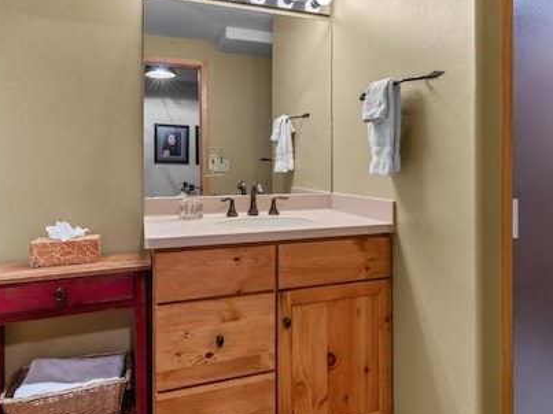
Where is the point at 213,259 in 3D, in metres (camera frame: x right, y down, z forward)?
(-0.22, 0.18, 1.40)

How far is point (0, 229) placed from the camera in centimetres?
170

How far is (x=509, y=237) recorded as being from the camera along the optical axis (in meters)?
1.23

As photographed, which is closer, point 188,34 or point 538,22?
point 538,22

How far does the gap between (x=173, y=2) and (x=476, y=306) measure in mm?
1797

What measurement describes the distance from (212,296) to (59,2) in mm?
1423

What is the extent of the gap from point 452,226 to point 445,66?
549mm

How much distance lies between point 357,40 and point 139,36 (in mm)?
1028

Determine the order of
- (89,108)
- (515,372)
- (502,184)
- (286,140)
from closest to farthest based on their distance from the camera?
(502,184), (515,372), (89,108), (286,140)

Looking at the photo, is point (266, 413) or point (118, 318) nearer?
point (266, 413)

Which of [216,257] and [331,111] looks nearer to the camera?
[216,257]

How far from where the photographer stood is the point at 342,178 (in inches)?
79.1

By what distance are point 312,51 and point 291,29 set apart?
0.16 m

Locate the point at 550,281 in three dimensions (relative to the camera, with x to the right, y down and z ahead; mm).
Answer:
(1070, 287, 1520)

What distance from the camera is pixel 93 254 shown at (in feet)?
5.30

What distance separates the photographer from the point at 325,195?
2.12 meters

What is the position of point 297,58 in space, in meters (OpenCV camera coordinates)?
(0.11, -0.81, 2.06)

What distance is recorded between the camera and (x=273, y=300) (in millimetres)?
1483

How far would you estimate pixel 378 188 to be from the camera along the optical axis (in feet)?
5.69

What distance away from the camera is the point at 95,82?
1.76m

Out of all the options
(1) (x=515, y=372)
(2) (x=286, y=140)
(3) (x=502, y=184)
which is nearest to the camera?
(3) (x=502, y=184)

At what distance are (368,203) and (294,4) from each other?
44.3 inches

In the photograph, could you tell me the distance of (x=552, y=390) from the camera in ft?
5.08
